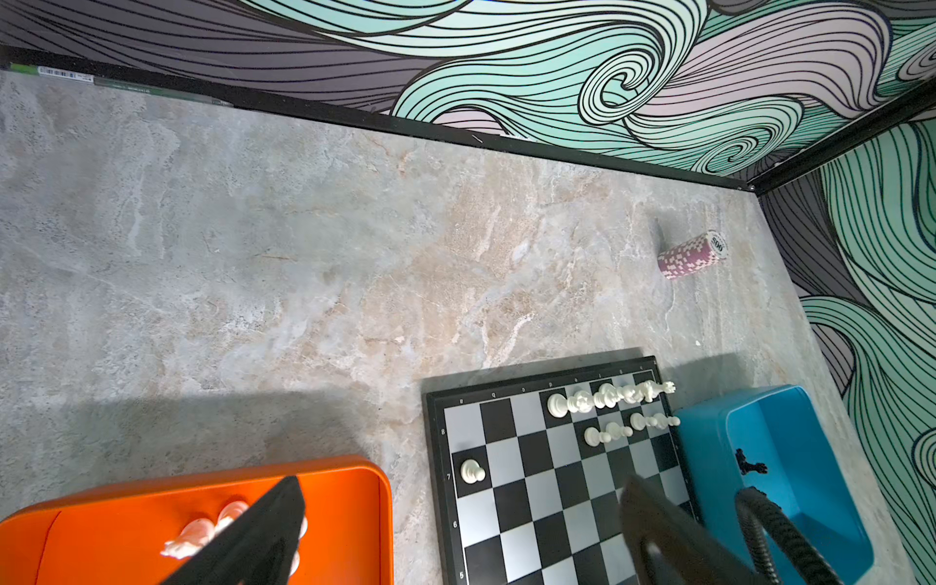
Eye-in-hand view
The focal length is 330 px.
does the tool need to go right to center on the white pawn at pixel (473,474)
yes
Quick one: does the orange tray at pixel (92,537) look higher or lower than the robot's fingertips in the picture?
lower
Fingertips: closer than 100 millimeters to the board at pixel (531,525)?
no
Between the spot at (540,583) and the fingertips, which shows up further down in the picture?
the spot at (540,583)
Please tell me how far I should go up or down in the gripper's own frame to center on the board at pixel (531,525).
down 193 millimeters
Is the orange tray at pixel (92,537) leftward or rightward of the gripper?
left
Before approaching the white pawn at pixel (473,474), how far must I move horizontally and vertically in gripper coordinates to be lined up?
right 11 millimeters and down 139 millimeters
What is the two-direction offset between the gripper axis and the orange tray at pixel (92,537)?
left 214 millimeters and down 113 millimeters
